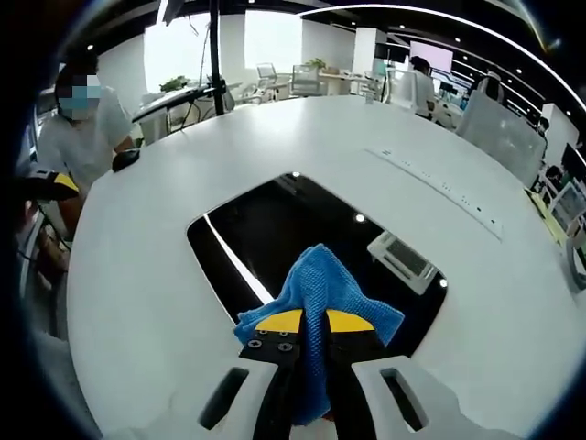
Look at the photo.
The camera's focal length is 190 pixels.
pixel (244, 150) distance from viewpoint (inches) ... 12.8
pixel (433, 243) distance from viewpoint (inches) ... 7.4
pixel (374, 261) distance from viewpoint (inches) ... 6.6
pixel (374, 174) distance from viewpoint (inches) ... 11.0
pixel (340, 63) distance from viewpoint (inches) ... 160.6
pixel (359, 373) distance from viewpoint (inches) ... 2.1
